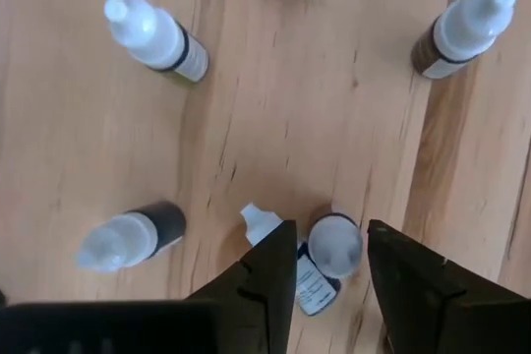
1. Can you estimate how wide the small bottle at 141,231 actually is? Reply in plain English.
Around 0.7 inches, I'd say.
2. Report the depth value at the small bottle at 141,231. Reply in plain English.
Its depth is about 4.1 inches.
